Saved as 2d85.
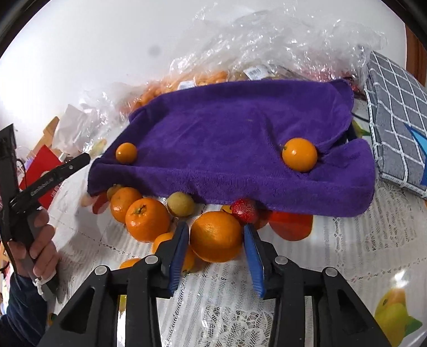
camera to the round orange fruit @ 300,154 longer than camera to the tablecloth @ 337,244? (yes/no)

yes

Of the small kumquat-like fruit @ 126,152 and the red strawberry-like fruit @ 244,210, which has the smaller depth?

the red strawberry-like fruit

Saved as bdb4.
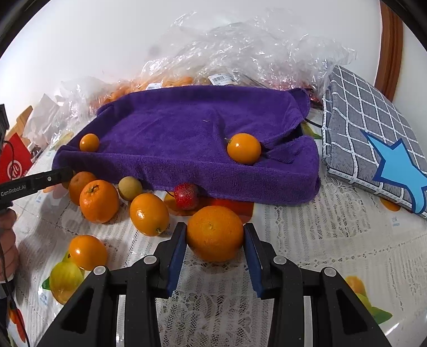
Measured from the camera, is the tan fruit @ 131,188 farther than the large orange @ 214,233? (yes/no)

yes

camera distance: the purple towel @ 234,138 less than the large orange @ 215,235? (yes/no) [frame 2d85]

no

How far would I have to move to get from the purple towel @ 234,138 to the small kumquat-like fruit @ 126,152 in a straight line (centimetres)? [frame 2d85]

about 16 centimeters

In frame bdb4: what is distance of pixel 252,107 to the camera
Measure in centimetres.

about 27 centimeters

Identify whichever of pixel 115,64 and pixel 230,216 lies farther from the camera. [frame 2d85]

pixel 115,64

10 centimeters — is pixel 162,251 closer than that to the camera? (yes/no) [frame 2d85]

yes

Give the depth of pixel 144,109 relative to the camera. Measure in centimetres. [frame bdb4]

about 31 centimeters

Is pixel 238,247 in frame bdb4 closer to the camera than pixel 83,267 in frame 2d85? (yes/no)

yes

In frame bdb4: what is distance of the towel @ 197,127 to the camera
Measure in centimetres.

about 24 centimeters

